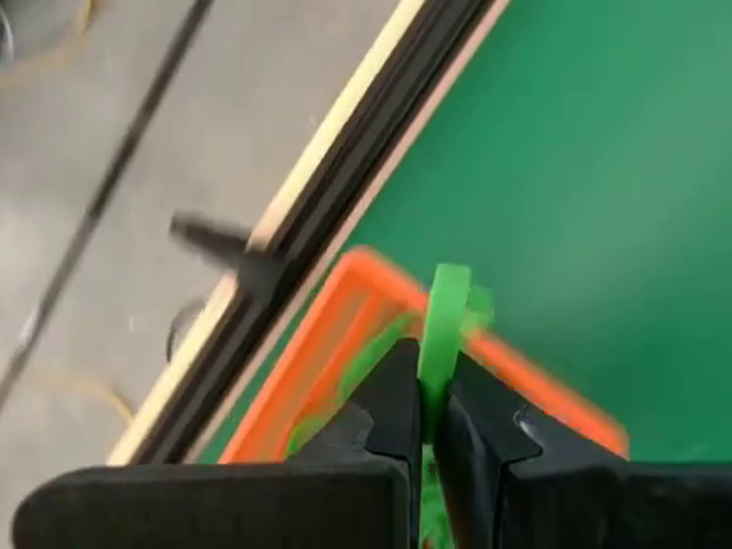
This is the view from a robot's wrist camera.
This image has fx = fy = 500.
1. Which of these is closer to the viewer: the spot at (712, 223) or the spot at (87, 218)?
the spot at (712, 223)
2. Which of these is closer to the viewer: the spot at (510, 317) or the spot at (299, 179)?
the spot at (510, 317)
3. Which of these is closer to the viewer: the spot at (526, 115) or the spot at (377, 398)?
the spot at (377, 398)
4. what depth is the spot at (517, 186) at
approx. 21.6 centimeters
5. how far is it the spot at (87, 218) to the spot at (510, 317)
approx. 186.6 centimeters
